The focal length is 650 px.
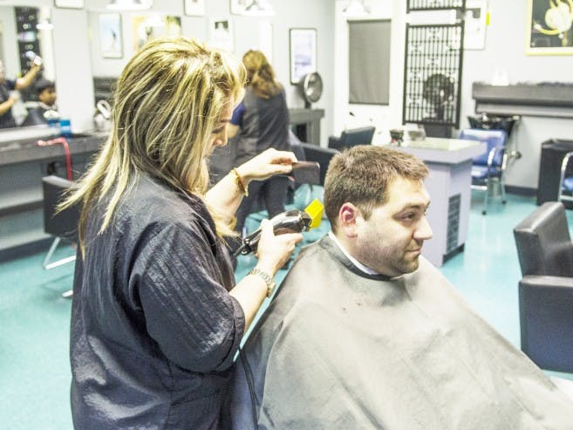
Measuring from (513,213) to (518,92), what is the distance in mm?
1179

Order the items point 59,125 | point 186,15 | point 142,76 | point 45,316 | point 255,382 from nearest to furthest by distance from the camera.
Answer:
point 142,76, point 255,382, point 45,316, point 59,125, point 186,15

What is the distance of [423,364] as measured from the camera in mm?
1455

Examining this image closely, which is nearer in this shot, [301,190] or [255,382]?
[255,382]

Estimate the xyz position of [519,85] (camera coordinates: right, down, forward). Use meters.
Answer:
(2.16, -1.21, 6.02)

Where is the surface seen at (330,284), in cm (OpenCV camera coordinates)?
(10, 16, 148)

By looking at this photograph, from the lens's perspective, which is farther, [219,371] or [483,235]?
[483,235]

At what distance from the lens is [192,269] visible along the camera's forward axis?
1.03 m

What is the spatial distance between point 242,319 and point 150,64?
451 millimetres

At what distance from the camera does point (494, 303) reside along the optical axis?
3.60 m

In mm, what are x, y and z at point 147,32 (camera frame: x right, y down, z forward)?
(-1133, -1489, 5270)

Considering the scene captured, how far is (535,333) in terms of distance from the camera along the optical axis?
2198 millimetres

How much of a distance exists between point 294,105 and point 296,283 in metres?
5.89

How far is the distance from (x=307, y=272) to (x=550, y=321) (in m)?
1.10

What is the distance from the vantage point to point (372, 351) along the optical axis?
1405mm

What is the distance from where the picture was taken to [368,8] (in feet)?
21.8

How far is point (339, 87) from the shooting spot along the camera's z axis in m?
7.63

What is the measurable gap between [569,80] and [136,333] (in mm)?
5798

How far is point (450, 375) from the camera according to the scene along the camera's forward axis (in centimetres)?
147

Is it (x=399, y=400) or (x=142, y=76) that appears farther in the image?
(x=399, y=400)

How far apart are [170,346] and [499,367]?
35.5 inches

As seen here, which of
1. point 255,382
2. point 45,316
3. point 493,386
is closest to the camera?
point 255,382

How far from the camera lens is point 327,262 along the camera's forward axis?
5.05ft
